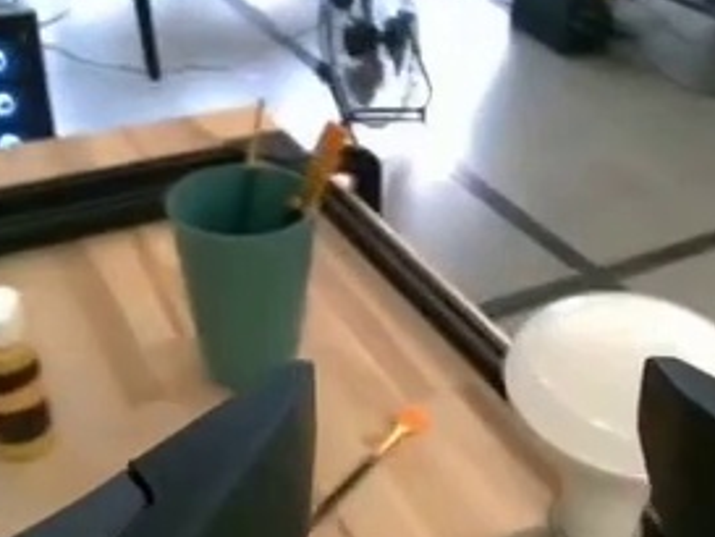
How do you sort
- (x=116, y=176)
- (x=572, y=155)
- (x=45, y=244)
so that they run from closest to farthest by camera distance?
(x=45, y=244) → (x=116, y=176) → (x=572, y=155)

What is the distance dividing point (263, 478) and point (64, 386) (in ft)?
1.617

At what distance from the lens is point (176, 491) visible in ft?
0.236

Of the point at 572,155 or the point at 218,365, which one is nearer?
the point at 218,365

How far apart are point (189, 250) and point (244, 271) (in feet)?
0.106

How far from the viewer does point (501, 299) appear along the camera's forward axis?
6.913ft

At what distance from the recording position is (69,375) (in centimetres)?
54.9

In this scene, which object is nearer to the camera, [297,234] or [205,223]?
[297,234]

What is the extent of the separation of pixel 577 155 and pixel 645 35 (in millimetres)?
1120

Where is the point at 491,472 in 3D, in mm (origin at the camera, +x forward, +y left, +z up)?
(487, -77, -117)

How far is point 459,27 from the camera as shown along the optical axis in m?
3.864

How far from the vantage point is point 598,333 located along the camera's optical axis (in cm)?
31.8

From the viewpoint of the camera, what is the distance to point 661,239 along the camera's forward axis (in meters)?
2.369

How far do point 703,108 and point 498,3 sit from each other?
53.41 inches

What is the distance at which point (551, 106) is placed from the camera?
3158 millimetres

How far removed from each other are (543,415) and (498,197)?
2294 millimetres

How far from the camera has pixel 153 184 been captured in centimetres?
73.5

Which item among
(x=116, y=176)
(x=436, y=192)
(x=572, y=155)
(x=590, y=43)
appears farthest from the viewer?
(x=590, y=43)

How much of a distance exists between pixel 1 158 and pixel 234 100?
2272mm

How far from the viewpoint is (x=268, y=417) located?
88 millimetres

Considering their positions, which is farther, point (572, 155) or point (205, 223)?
point (572, 155)

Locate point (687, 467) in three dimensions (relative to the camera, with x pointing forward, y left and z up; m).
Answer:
(0.090, -0.036, -0.022)

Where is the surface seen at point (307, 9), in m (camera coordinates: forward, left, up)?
(3.895, 0.220, 1.183)
